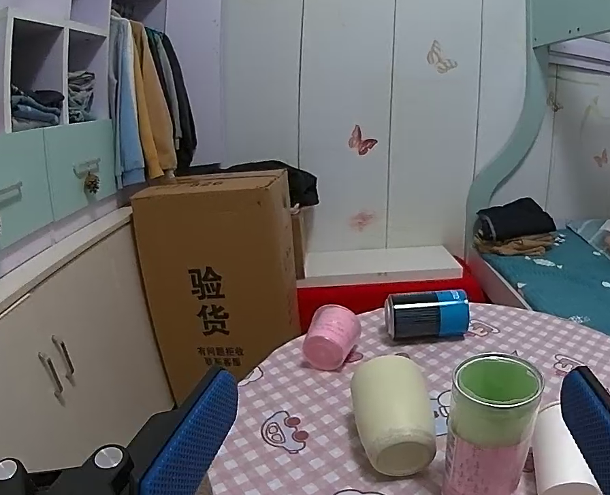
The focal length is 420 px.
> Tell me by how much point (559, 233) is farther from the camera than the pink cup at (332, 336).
130 cm
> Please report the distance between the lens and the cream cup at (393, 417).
33 cm
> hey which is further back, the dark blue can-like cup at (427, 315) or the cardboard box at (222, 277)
The cardboard box
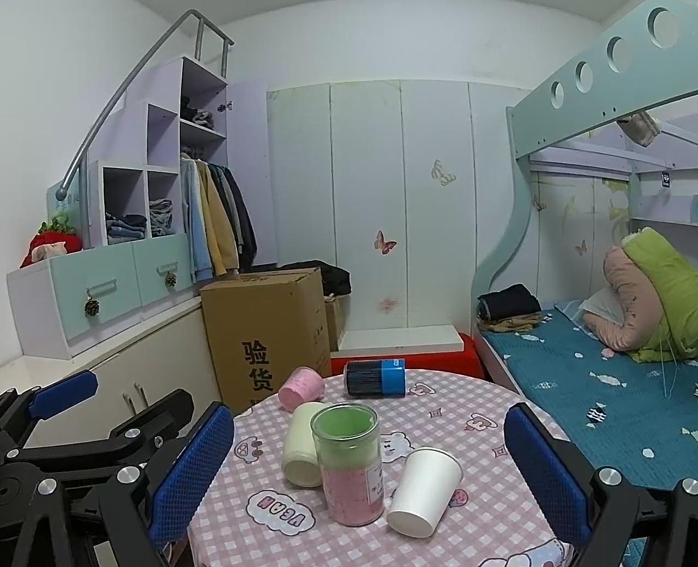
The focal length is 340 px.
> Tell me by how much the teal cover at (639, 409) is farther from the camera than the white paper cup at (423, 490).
45 cm
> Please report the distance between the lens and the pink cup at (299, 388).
56 cm
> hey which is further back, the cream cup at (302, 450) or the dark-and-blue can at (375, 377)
The dark-and-blue can
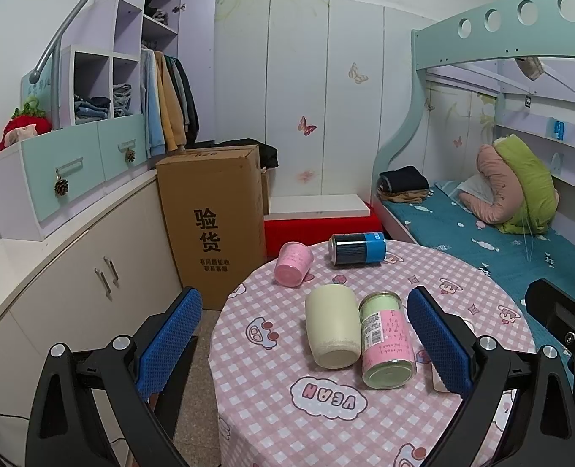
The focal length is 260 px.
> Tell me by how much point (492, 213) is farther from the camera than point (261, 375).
88 cm
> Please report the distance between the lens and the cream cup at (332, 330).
31 cm
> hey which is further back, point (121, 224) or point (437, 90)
Point (437, 90)
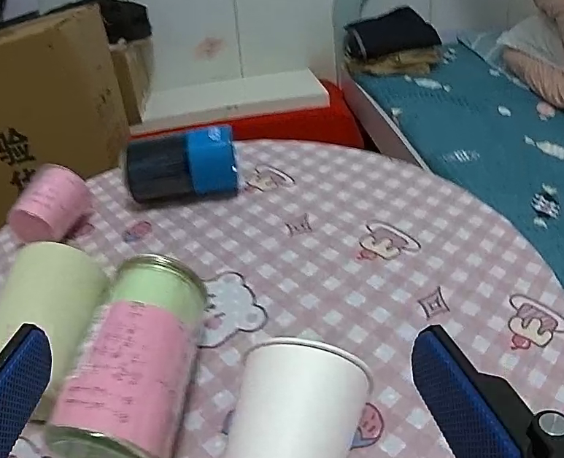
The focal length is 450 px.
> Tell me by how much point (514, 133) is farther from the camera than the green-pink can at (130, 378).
90 cm
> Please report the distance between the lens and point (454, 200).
42 cm
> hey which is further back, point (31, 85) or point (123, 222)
Point (31, 85)
